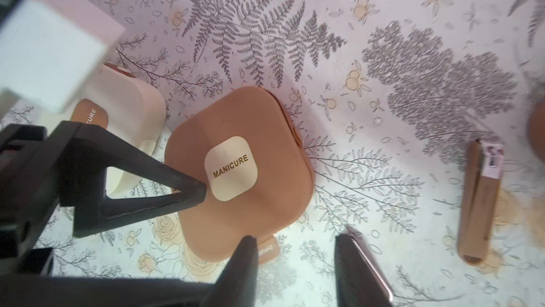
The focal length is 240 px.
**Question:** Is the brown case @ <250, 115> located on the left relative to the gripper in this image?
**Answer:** yes

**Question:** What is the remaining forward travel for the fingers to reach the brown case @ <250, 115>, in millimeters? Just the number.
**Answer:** 110

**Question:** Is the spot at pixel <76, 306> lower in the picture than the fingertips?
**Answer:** yes

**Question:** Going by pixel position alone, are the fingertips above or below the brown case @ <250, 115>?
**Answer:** below

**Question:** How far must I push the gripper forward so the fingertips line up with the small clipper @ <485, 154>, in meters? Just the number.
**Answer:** 0.083

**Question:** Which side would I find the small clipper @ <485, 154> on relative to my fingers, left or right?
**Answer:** right

